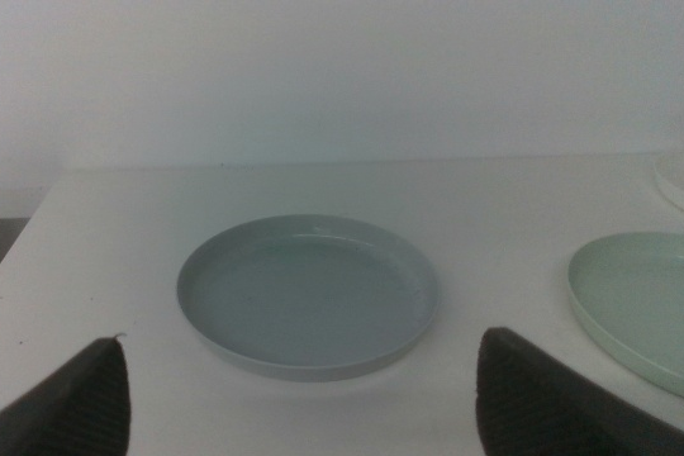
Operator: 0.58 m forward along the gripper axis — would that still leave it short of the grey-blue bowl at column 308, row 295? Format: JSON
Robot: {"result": false}
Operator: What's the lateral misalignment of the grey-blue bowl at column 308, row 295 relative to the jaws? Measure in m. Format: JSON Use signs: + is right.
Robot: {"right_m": 0.014}
